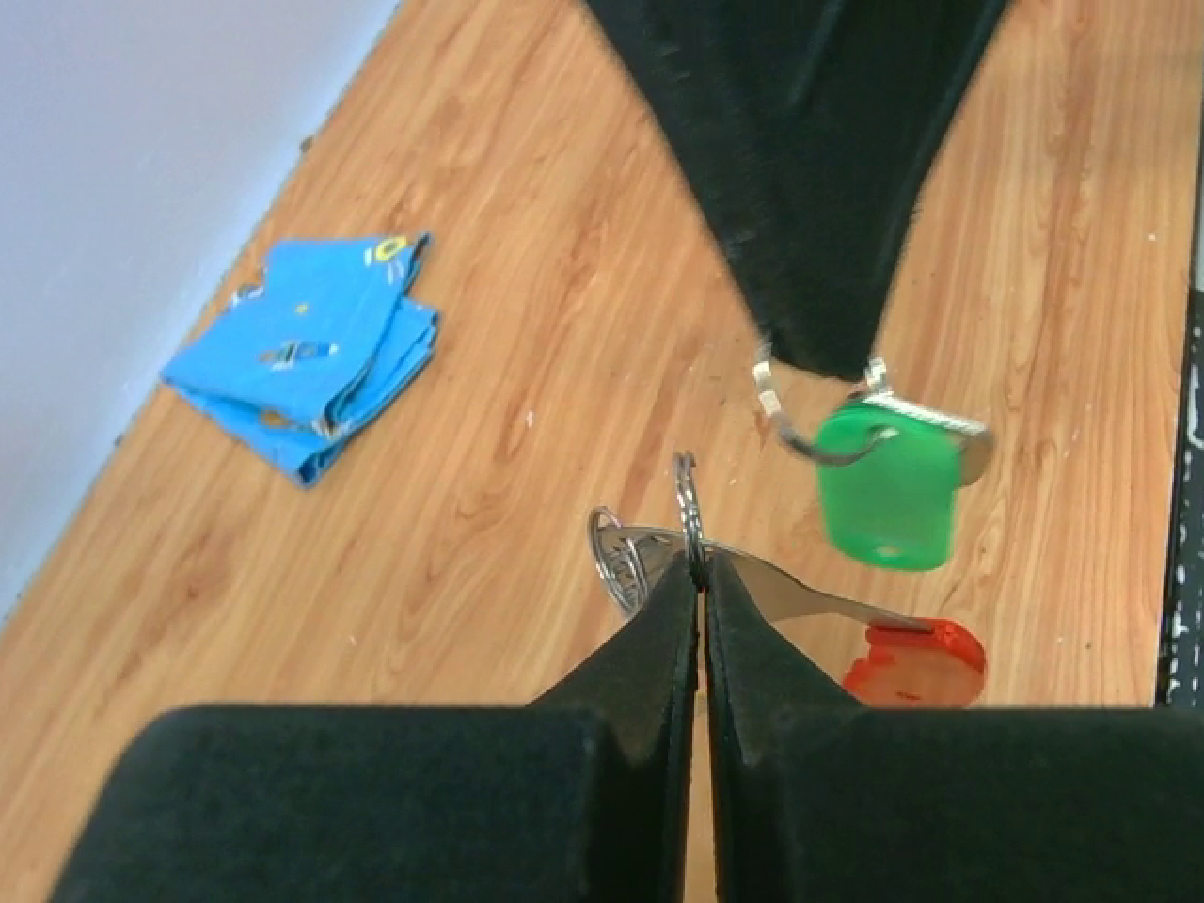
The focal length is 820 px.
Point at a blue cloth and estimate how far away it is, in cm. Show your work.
Pixel: (305, 358)
Opposite edges: (234, 433), (410, 238)
Span in pixels = √((410 − 234)² + (433 − 238)²) = 263 px
True span ≈ 18.8 cm
Distance = focal length × true span / span in pixels = 820 × 18.8 / 263 = 58.6 cm
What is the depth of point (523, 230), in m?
0.590
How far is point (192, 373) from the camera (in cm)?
58.4
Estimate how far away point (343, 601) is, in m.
0.484
